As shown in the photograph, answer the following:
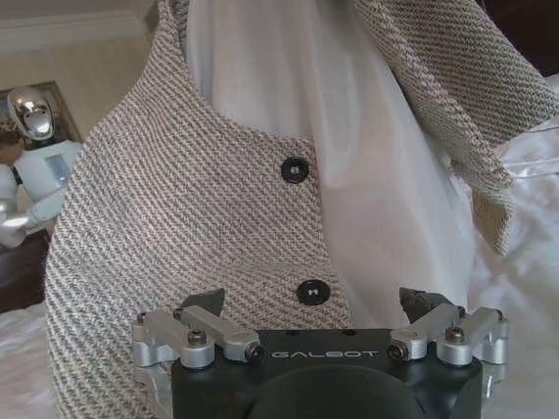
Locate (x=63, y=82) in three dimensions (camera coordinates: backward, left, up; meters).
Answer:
(-3.372, 1.867, 1.098)

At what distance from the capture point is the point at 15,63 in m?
3.178

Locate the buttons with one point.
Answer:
(296,171)

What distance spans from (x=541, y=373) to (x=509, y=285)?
13.5 centimetres

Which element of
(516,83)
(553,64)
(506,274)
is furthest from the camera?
(553,64)

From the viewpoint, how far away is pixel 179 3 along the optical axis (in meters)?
0.291

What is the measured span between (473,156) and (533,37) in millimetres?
1654

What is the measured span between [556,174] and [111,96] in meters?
3.711

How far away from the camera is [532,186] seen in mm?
652

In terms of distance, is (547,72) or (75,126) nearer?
(547,72)

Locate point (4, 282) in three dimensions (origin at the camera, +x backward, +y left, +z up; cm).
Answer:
(-262.7, 183.7, -48.7)

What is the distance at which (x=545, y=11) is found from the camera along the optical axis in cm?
143.5

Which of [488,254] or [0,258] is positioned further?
[0,258]

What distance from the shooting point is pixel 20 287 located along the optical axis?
2677mm

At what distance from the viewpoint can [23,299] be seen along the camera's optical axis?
2.684 m

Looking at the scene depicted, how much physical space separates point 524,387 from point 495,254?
0.740ft

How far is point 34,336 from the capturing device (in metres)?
0.979

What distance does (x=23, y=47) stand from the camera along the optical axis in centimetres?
321.8
